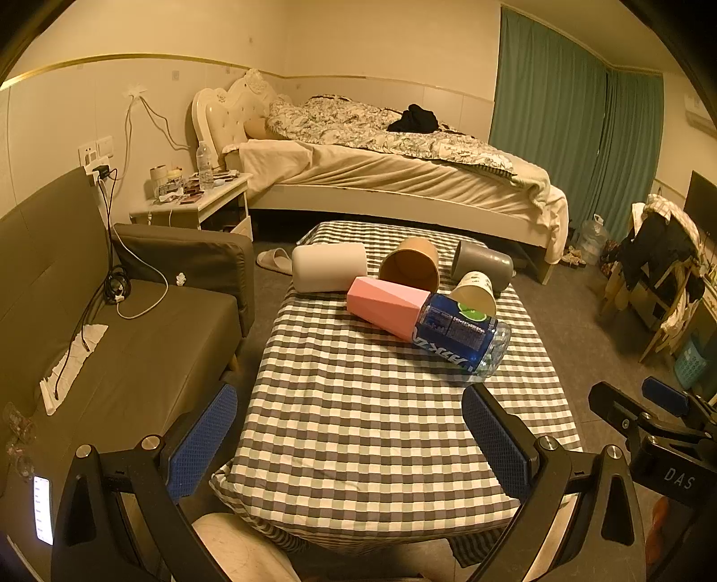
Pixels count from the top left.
the tan cup at (410, 264) camera distance: 37.7 centimetres
the dark sofa at (112, 336) distance from the pink faceted cup at (386, 307): 71.3 centimetres
direct distance the printed paper cup at (475, 293)–the grey cup at (484, 264): 10.8 centimetres
depth to the checkered table at (359, 425): 25.1 centimetres
farther one between point (434, 348) and the grey cup at (484, 264): the grey cup at (484, 264)
the dark sofa at (112, 336) depth (from camera): 53.6 centimetres
point (397, 116) depth (from camera): 157.8 centimetres
camera range to the bed at (395, 170): 118.6 centimetres
